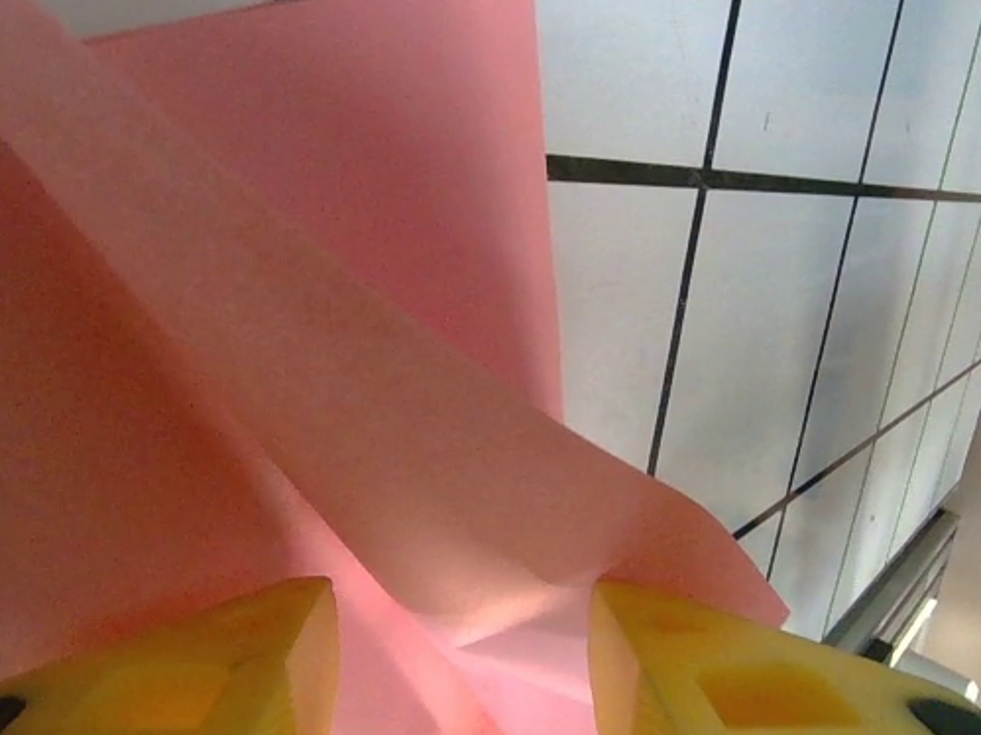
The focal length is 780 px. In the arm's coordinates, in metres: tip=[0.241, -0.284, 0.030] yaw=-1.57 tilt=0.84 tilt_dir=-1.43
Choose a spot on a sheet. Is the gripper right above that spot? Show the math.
Sheet: at (217, 291)
Spot straight below the gripper: (454, 614)
Error right in the image: about -0.018 m
Error up in the image: about 0.041 m
Image right, in the arm's axes = (cos(yaw), sin(yaw)) = (cos(-1.57), sin(-1.57)) = (0.001, -1.000)
Image up, in the arm's axes = (-sin(yaw), cos(yaw)) = (1.000, 0.001)
Move = error right * image right + error up * image up = -0.018 * (0.001, -1.000) + 0.041 * (1.000, 0.001) = (0.041, 0.018) m
Target = tip + move = (0.241, -0.284) + (0.041, 0.018) = (0.282, -0.266) m
Distance to move = sqrt(0.041^2 + 0.018^2) = 0.045 m
Lined up (within 0.02 m)? 0.045 >= 0.02, so no
